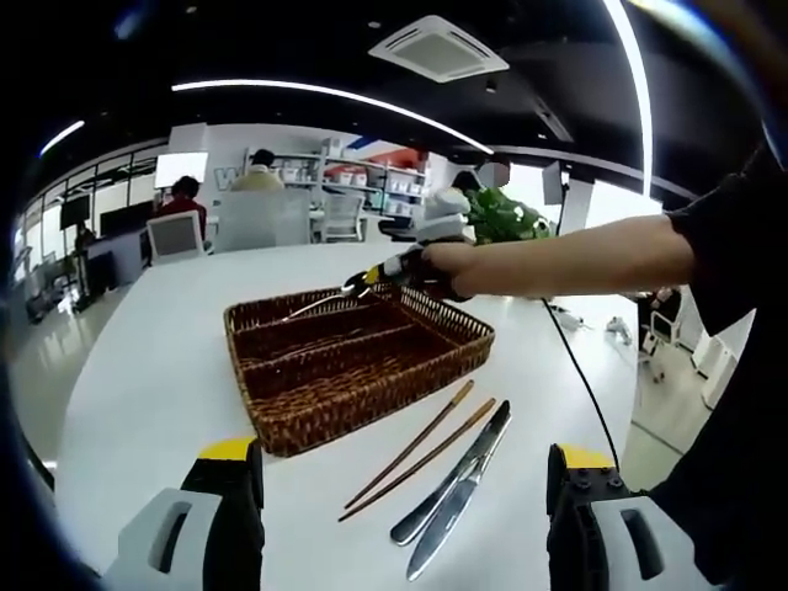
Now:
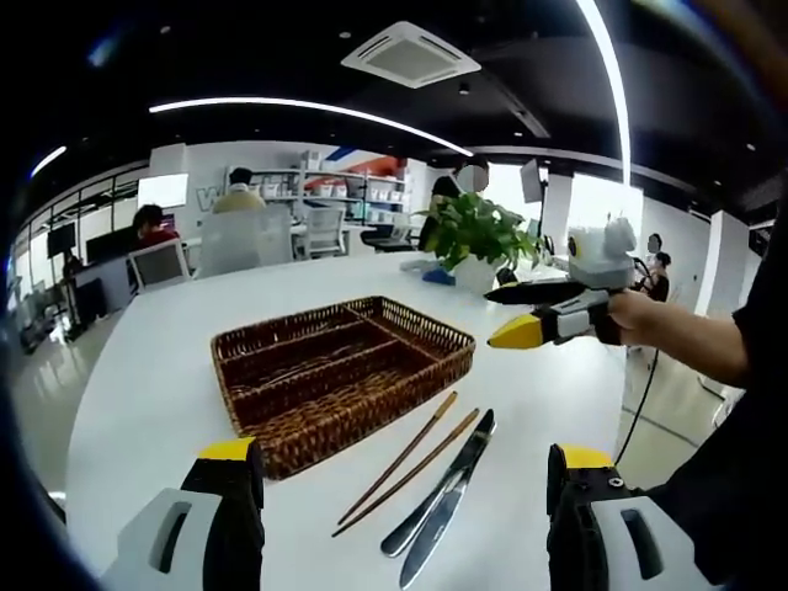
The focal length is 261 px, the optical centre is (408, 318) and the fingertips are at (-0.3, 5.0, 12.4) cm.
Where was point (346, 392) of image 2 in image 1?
[361, 372]
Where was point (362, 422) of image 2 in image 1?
[378, 403]
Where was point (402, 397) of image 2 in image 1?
[419, 380]
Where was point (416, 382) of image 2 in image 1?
[435, 366]
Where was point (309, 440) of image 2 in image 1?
[322, 416]
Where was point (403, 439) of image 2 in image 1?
[418, 424]
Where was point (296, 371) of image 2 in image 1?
[311, 347]
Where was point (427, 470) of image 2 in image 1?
[442, 458]
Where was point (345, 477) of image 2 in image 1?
[357, 457]
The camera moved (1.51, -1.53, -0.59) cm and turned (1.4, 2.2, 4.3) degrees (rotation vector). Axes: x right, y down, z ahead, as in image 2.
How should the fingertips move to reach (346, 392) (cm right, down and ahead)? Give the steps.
Match in image 1: (361, 372)
Lens distortion: too large to triangulate
Depth by eye ≈ 31.9 cm
Right of the camera ≈ -7.9 cm
Down from the camera ≈ 9.5 cm
Offset = (right, down, depth) - fingertips = (-7.9, 9.5, 31.9) - (-0.3, 5.0, 12.4) = (-7.6, 4.5, 19.5) cm
Would the fingertips close on that exact spot? no
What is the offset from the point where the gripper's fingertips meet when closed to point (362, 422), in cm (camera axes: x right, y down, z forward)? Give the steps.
Match in image 1: (378, 403)
Lens distortion: too large to triangulate
Depth by eye ≈ 24.8 cm
Right of the camera ≈ -4.7 cm
Down from the camera ≈ 10.6 cm
Offset = (right, down, depth) - fingertips = (-4.7, 10.6, 24.8) - (-0.3, 5.0, 12.4) = (-4.4, 5.6, 12.4) cm
Would the fingertips close on that exact spot? no
